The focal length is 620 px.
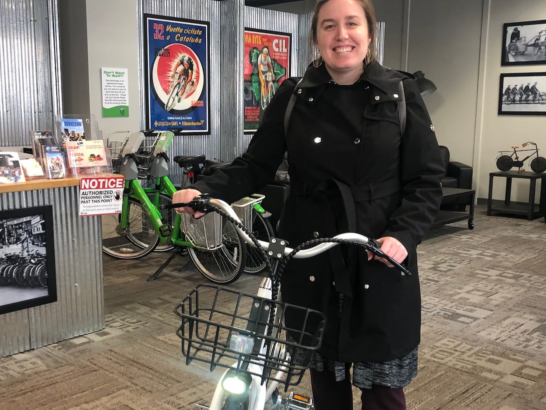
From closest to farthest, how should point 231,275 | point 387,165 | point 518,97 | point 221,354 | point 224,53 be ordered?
point 221,354
point 387,165
point 231,275
point 224,53
point 518,97

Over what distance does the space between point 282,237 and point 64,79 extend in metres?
4.52

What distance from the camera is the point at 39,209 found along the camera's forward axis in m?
3.23

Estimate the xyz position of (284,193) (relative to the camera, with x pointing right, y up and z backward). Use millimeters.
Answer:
(97, 100, -5359)

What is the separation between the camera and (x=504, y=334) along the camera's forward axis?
3765 mm

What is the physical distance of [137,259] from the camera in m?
5.45

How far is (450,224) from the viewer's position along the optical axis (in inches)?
296

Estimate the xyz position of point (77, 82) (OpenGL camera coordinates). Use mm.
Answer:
(-1774, 1105, -5630)

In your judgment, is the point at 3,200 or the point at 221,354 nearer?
the point at 221,354

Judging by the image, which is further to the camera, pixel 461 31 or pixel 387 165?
pixel 461 31

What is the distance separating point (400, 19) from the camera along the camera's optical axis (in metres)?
9.87

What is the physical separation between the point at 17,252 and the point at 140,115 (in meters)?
3.15

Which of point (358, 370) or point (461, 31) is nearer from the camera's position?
point (358, 370)

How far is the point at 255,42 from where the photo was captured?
24.4 ft

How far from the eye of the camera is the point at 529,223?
24.8 feet

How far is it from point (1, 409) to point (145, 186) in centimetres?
304

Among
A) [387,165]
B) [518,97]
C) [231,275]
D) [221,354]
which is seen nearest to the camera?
[221,354]

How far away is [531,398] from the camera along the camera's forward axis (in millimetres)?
2913

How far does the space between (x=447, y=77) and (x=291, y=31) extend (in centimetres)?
276

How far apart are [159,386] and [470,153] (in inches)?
289

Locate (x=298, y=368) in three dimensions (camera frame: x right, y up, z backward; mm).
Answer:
(50, -314, -1187)

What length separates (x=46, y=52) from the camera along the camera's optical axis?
213 inches

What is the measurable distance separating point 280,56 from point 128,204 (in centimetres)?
336
